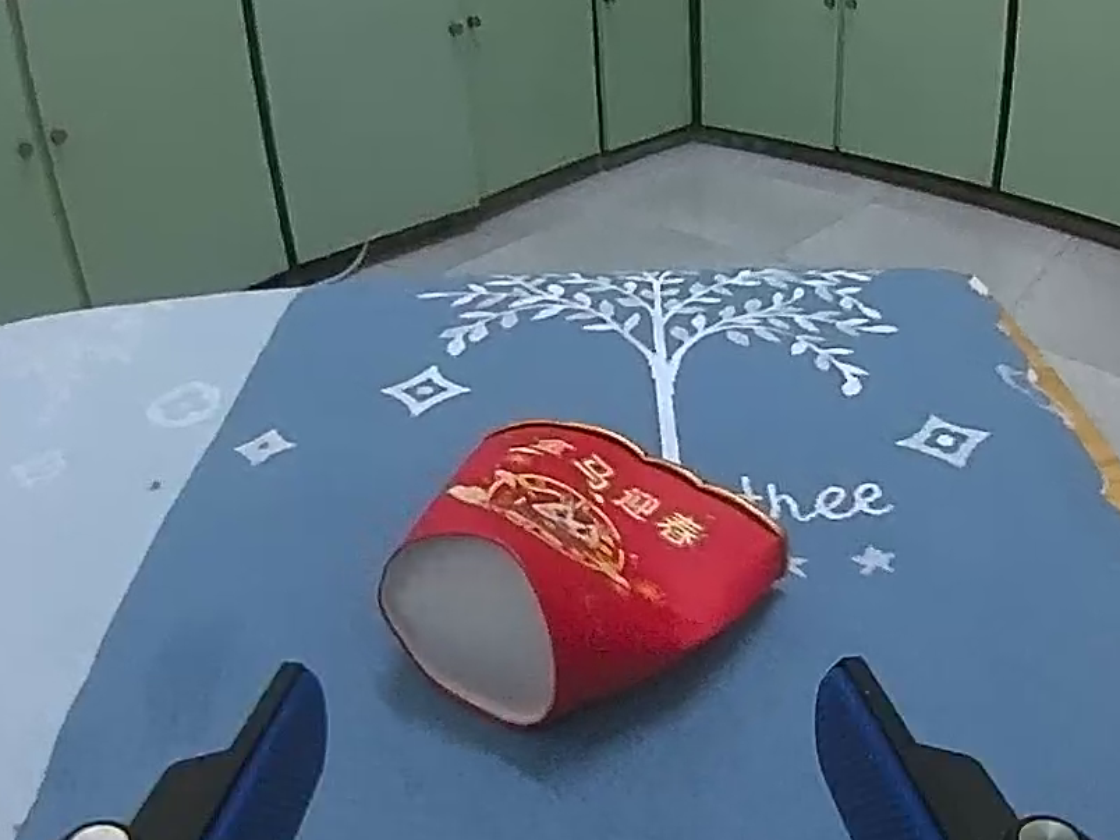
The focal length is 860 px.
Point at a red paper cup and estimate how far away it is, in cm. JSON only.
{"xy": [573, 564], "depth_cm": 18.8}
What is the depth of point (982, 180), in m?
1.956
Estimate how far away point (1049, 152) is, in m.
1.788
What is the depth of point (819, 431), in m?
0.293
